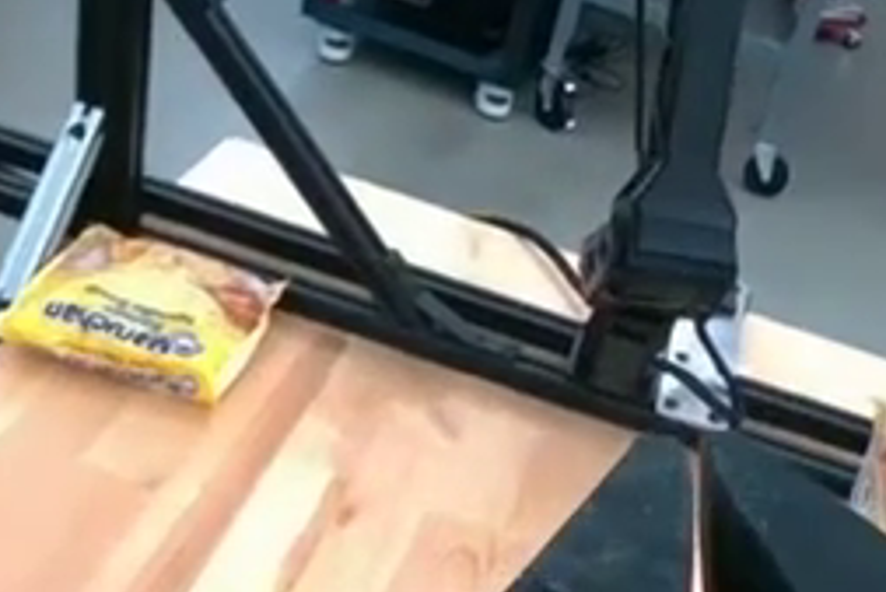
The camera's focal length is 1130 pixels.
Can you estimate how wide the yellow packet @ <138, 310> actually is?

137 millimetres.

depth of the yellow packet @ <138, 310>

683 millimetres.

